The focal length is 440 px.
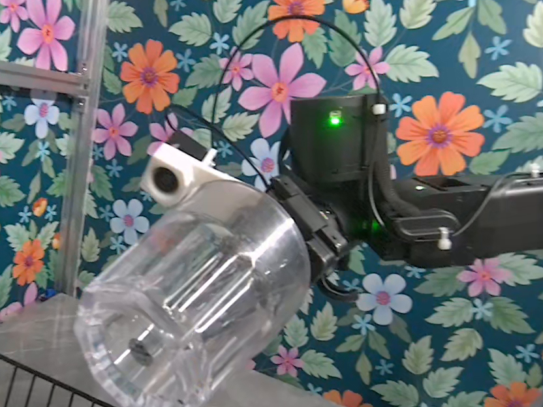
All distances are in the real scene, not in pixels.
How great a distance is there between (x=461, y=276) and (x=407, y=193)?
45.8 centimetres

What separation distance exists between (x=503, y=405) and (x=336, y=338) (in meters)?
0.283

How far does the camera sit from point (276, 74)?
771 mm

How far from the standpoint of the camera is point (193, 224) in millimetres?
194

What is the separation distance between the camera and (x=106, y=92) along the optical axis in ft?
2.734

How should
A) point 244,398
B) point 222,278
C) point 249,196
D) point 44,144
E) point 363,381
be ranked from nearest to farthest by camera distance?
1. point 222,278
2. point 249,196
3. point 244,398
4. point 44,144
5. point 363,381

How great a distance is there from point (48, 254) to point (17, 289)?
3.88 inches

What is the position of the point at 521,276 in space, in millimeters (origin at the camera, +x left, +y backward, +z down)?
(-378, -745, 112)

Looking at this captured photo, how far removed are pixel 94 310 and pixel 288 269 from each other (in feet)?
0.292

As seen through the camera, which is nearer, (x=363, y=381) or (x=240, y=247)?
(x=240, y=247)

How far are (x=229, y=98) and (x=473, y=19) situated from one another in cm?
37.4

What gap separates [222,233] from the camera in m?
0.191

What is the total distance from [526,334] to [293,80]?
0.535 meters

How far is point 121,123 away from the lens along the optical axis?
83.7 cm

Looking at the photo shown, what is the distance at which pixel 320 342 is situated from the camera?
0.819 meters

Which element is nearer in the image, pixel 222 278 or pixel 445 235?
pixel 222 278

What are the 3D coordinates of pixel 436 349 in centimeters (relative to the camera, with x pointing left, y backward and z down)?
(-27.4, -78.2, 23.8)

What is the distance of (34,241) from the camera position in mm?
784

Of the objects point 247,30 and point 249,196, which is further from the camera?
point 247,30

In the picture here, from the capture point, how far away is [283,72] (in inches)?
30.28

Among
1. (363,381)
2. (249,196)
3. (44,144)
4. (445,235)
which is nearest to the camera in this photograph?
(249,196)

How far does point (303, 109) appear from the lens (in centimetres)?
36.2

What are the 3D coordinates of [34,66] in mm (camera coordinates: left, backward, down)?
(381, -675, -205)
